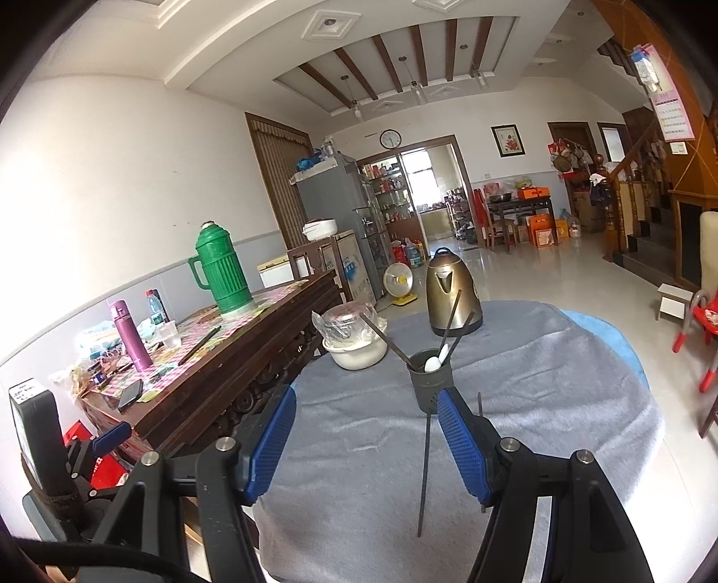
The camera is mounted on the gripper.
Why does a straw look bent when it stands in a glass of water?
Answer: Light changes direction as it passes between water and air, which is called refraction.
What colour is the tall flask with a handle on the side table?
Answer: Bright green
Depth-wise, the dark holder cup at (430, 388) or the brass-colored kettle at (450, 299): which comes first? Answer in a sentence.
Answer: Weighing the dark holder cup at (430, 388) against the brass-colored kettle at (450, 299) for camera distance, the nearer is the dark holder cup.
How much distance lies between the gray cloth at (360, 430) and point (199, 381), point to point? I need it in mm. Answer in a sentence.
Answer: The 3D distance between the gray cloth at (360, 430) and point (199, 381) comes to 336 millimeters.
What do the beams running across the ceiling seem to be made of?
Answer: Dark brown wood
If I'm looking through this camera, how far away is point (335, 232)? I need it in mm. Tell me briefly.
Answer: In camera coordinates, point (335, 232) has a depth of 2460 millimeters.
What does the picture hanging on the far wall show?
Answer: It shows what looks like red flowers on a pale background inside a dark frame.
